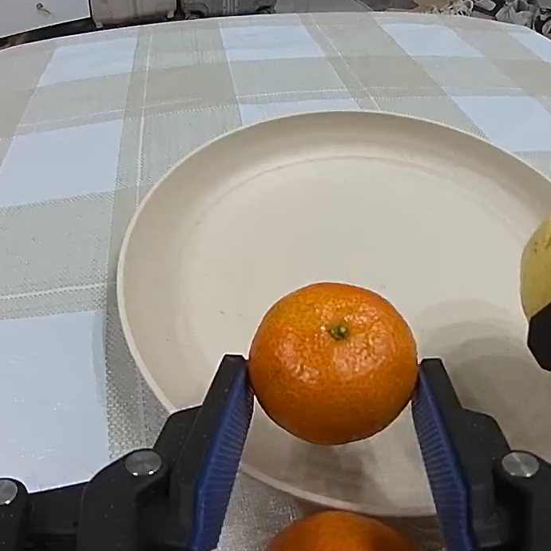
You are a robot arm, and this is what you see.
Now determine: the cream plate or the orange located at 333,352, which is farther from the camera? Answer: the cream plate
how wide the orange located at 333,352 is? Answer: 41 millimetres
